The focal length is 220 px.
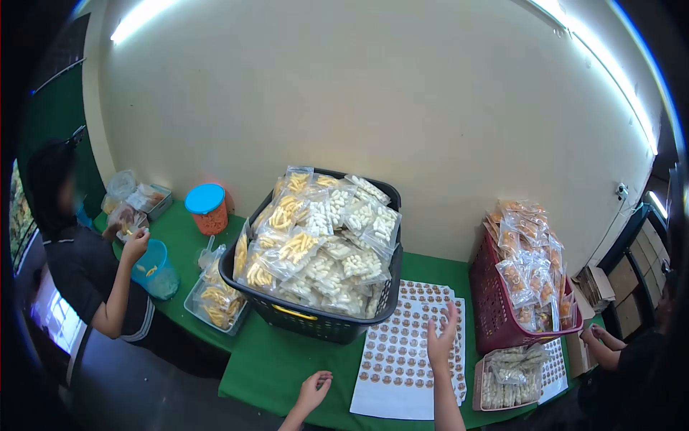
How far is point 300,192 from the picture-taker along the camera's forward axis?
0.687 metres

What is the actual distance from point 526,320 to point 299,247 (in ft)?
2.587

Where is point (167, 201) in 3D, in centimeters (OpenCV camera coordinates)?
(-113.1, -11.1, 102.6)

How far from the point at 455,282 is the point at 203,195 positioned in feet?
4.111

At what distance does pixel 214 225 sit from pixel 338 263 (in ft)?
2.436

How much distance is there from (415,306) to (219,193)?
38.43 inches

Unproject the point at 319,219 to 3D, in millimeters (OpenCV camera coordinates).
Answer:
(-82, 1, 626)

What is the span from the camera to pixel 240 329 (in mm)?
655

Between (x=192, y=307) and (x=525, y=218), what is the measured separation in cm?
132.1

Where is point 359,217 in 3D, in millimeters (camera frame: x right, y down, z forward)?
(33, -5, 640)

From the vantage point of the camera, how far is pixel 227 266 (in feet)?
1.469

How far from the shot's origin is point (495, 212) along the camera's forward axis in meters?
0.784

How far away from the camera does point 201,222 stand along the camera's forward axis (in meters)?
0.885

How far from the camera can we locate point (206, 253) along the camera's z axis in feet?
2.725

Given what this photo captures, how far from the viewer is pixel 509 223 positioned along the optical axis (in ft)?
2.233

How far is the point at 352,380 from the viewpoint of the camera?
22.09 inches

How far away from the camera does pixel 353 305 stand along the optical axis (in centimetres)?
51.2
